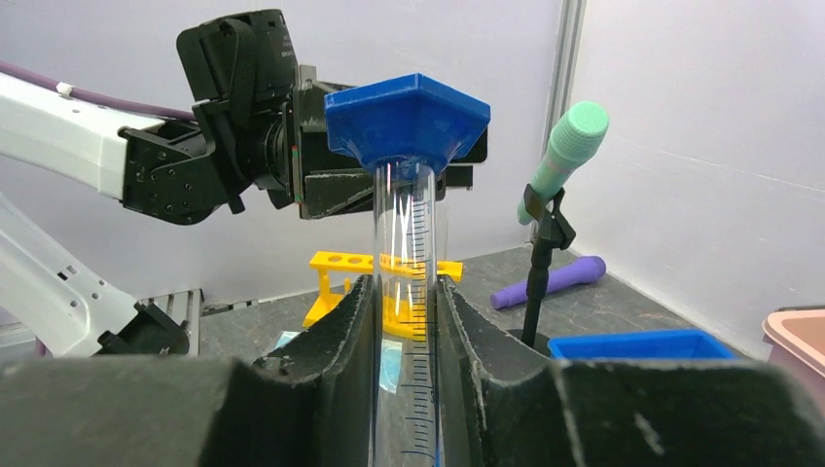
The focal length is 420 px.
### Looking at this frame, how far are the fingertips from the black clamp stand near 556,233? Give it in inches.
13.5 inches

